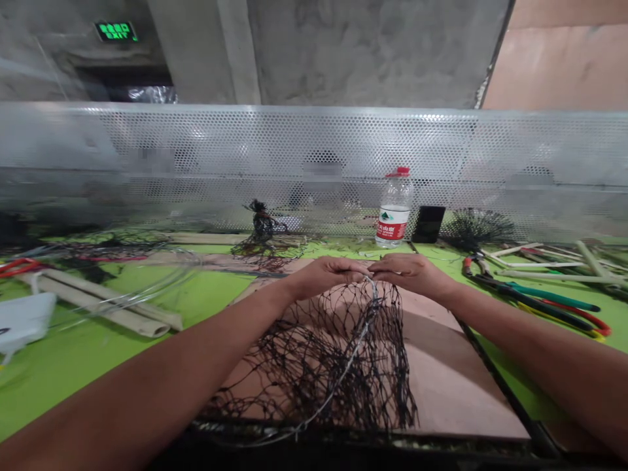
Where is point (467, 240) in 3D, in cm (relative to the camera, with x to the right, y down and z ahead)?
(48.0, 2.1, 57.5)

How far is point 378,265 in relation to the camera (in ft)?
0.990

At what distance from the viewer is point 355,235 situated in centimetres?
76.8

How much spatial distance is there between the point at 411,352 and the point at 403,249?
0.430 metres

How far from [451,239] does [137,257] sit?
0.980 m

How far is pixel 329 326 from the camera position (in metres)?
0.334

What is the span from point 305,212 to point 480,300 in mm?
1006

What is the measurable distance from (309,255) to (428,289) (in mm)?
394

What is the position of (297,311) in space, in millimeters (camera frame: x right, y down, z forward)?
(-27, 177, 369)

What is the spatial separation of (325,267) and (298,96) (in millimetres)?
2470

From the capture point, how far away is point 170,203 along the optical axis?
1260mm

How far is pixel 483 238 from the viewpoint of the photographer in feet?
2.028

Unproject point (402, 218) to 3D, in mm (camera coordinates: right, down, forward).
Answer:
(265, -67, 585)

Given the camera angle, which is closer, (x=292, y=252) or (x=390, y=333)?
(x=390, y=333)

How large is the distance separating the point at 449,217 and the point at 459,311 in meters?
0.492

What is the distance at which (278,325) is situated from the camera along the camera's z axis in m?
0.340

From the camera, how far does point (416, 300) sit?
0.385 m

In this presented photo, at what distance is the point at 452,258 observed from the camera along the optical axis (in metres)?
0.545

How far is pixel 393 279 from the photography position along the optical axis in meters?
0.303
